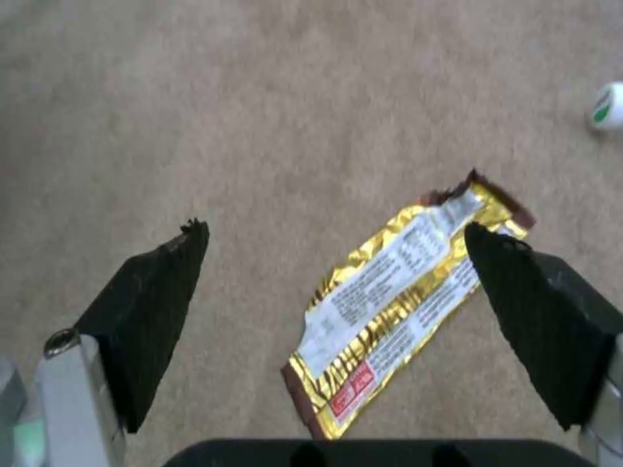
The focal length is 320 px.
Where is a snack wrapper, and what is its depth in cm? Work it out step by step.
Position in the image: (377, 309)
Opposite edges: (293, 399), (493, 184)
Size in the image = √((493 - 293)² + (399 - 184)²) = 294 px
Physical size ≈ 19.3 cm
Depth = focal length × physical size / size in the image = 320 × 19.3 / 294 = 21.0 cm
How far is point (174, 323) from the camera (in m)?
0.10
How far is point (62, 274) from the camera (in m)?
0.23
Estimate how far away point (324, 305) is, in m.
0.22
